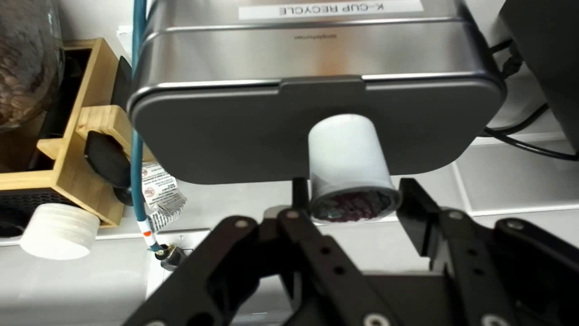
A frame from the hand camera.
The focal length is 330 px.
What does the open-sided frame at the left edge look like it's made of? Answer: Light-coloured wood
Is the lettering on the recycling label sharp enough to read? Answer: Yes, though it's upside down
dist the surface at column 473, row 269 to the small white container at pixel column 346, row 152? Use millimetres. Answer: 82 mm
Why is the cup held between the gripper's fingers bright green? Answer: The cup in the gripper is actually white, not bright green.
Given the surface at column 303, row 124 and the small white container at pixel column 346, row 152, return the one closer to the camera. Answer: the small white container at pixel column 346, row 152
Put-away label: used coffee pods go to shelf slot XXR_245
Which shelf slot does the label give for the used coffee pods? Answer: Slot XXR_245
